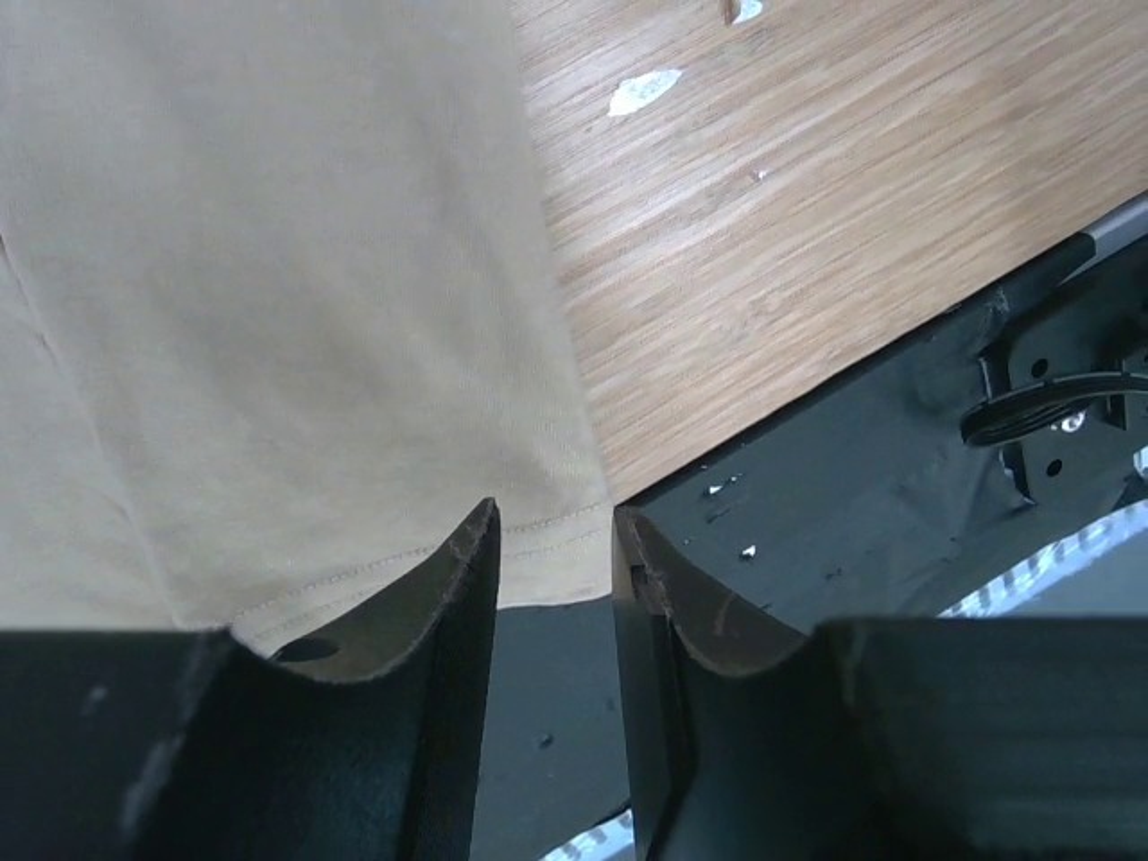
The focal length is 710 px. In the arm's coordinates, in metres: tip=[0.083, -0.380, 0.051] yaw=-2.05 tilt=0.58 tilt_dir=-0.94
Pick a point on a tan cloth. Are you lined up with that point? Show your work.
Tan cloth: at (284, 341)
Going straight down, the gripper lands at: (518, 451)
Gap right in the image ≈ -0.054 m
Gap up in the image ≈ 0.033 m
Image right, in the arm's axes = (cos(yaw), sin(yaw)) = (cos(-2.05), sin(-2.05)) = (-0.461, -0.887)
Image up, in the arm's axes = (-sin(yaw), cos(yaw)) = (0.887, -0.461)
Move = gap right × image right + gap up × image up = -0.054 × (-0.461, -0.887) + 0.033 × (0.887, -0.461) = (0.054, 0.033) m
Goal = tip + move = (0.083, -0.380) + (0.054, 0.033) = (0.137, -0.347) m
Distance to move = √(0.054² + 0.033²) = 0.063 m
Lined up (within 0.02 m)? 0.063 ≥ 0.02, so no
